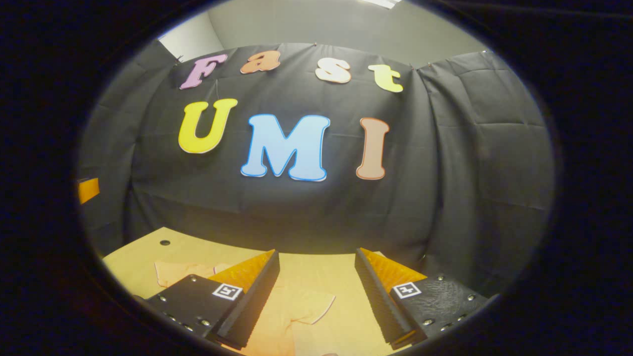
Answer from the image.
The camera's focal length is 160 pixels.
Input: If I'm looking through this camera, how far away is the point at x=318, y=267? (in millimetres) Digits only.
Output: 501
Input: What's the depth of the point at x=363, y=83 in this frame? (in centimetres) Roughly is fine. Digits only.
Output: 73
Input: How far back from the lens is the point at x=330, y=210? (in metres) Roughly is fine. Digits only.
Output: 0.65
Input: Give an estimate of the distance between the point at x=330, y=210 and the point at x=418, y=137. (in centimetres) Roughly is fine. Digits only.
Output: 62
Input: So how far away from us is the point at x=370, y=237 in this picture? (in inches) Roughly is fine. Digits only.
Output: 26
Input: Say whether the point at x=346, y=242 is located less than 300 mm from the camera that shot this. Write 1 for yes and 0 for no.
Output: 0
